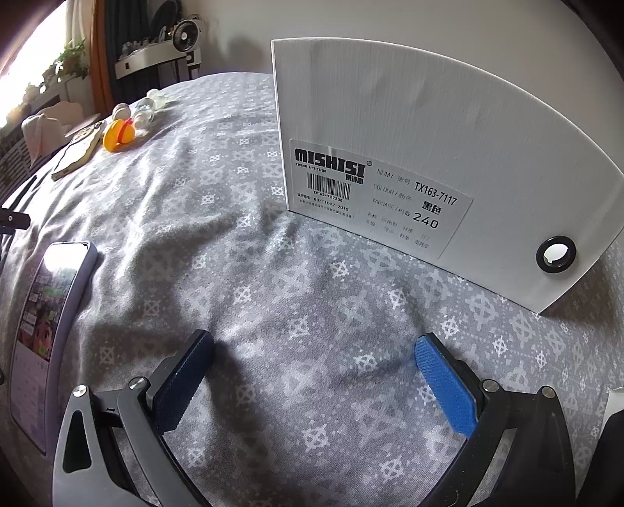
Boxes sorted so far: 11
<question>For this image, determine the depth of the point at column 343, row 124. [inches]</question>
<answer>4.5in</answer>
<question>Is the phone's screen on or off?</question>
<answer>It's on.</answer>
<question>How far apart are the point at column 130, row 265 and the white shoebox at column 429, row 164 in real space, point to point? [inches]</question>
<answer>8.0in</answer>
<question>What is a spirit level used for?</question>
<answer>It's used to check whether a surface is perfectly horizontal or vertical.</answer>
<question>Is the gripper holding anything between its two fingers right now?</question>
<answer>No, it's empty.</answer>
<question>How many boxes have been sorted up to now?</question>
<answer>11 boxes</answer>
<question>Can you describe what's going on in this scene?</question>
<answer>A gripper with two dark fingers reaches over a grey patterned cloth, facing a white box with a printed label. A phone lies on the left, and some small items, including an orange one, sit farther back. Behind them are a bright window, some greenery and a small fan.</answer>
<question>Find the depth of the white shoebox at column 429, row 164. [inches]</question>
<answer>4.2in</answer>
